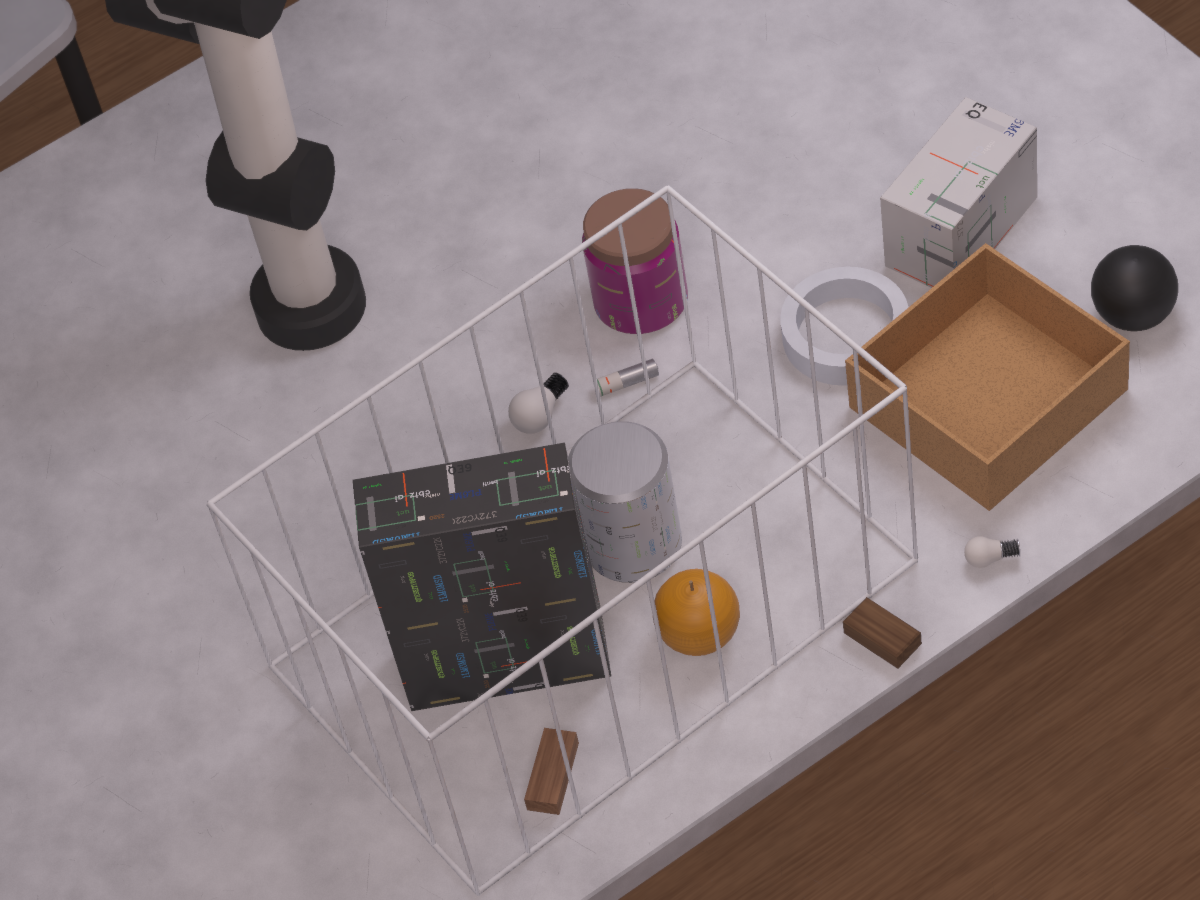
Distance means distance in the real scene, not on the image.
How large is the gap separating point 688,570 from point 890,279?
348 millimetres

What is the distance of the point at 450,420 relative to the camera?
2389 mm

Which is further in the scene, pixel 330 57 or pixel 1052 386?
pixel 330 57

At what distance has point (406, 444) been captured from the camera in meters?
2.380

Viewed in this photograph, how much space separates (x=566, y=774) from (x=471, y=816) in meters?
0.074

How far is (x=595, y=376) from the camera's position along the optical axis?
7.580ft

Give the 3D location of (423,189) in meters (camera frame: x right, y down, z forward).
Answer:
(-0.147, -0.218, 2.540)

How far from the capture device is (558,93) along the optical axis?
258.8 centimetres

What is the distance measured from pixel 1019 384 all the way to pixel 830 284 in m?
0.173

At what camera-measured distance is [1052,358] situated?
7.710 ft

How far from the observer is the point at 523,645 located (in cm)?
218.0

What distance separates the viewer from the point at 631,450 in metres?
2.211

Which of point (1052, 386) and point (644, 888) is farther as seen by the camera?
point (644, 888)

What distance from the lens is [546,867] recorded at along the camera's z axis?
2.138 meters

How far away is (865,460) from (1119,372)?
22.4 cm

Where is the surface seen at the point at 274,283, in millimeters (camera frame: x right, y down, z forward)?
(-259, -132, 2418)

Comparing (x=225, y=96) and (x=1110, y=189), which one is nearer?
(x=225, y=96)
